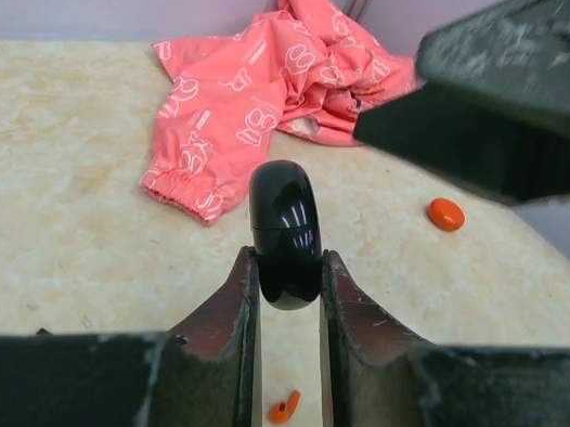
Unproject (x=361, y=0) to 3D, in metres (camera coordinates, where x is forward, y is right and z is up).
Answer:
(0.798, 0.147, 0.409)

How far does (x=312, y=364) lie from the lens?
0.343 metres

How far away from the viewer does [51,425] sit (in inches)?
1.21

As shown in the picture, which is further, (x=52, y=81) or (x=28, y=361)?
(x=52, y=81)

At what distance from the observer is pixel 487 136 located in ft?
0.557

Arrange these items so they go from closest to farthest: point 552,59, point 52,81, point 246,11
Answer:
point 552,59 → point 52,81 → point 246,11

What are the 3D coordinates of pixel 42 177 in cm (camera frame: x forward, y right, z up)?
(37.9, -21.6, 3.3)

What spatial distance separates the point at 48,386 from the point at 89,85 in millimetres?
536

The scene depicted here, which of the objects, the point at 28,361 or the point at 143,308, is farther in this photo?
the point at 143,308

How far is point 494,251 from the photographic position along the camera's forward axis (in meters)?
0.549

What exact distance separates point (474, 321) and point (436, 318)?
4.9 cm

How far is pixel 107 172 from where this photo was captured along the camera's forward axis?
0.410 m

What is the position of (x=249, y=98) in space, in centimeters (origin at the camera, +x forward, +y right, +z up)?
(52.0, -4.3, 14.2)

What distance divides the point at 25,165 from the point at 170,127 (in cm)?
13.7

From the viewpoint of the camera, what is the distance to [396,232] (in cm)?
50.4

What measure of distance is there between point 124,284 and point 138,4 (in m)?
0.426

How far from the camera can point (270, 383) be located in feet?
1.049

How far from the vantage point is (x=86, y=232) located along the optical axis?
35.5 centimetres

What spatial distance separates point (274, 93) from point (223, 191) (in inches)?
7.38

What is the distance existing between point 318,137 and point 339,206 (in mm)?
120

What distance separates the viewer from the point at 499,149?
0.171 metres

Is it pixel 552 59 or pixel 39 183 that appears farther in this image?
pixel 39 183

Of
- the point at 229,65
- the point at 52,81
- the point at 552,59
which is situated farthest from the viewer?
the point at 229,65
